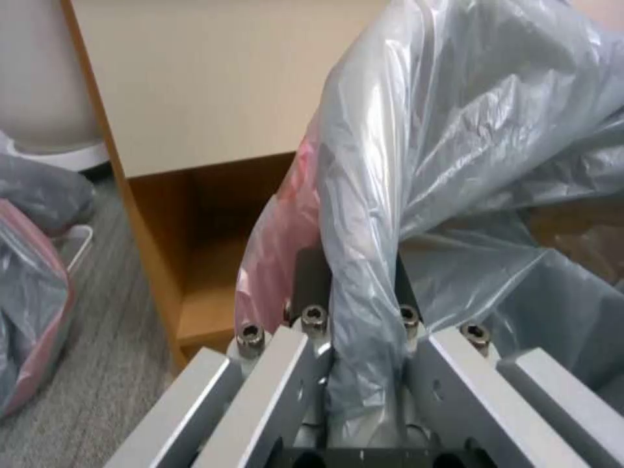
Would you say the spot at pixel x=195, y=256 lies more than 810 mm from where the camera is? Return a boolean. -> False
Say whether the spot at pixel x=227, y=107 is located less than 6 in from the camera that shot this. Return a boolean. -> False
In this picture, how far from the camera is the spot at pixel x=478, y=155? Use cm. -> 13.8 cm
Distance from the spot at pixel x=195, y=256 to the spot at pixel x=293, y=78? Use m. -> 0.392 m
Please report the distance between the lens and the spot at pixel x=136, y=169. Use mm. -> 298 mm
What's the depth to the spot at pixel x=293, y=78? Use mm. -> 292 mm
